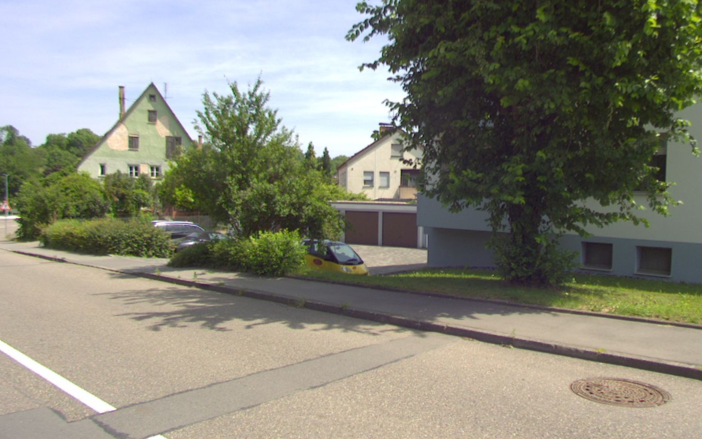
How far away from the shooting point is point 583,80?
24.8ft

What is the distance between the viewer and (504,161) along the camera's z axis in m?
9.51

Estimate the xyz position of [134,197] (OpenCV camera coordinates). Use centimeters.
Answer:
(-1490, -152, 3829)

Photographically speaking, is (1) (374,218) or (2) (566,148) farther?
(1) (374,218)

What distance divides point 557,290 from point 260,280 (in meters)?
5.44

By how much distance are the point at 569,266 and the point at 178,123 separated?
4373cm

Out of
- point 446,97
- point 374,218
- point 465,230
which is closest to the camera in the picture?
point 446,97

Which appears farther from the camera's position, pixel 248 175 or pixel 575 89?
pixel 248 175

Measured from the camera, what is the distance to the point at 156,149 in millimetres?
47289

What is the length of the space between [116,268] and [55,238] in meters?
15.5

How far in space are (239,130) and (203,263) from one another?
3462 millimetres

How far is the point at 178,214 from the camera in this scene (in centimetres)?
4530

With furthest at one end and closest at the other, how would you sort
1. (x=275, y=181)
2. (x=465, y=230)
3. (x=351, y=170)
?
(x=351, y=170) > (x=465, y=230) > (x=275, y=181)

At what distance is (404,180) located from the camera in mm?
51246

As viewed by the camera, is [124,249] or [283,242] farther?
[124,249]

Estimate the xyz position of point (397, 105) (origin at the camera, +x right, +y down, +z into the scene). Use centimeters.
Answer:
(88, -207, 987)

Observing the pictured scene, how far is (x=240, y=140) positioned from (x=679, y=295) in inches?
477

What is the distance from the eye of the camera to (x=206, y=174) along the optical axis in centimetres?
1409

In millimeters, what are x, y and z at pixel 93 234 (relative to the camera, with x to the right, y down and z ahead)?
(-10047, 590, 21909)

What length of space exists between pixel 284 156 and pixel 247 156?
1.10 meters

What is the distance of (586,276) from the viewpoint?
31.7ft

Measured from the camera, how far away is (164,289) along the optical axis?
393 inches

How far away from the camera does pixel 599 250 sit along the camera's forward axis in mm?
12534
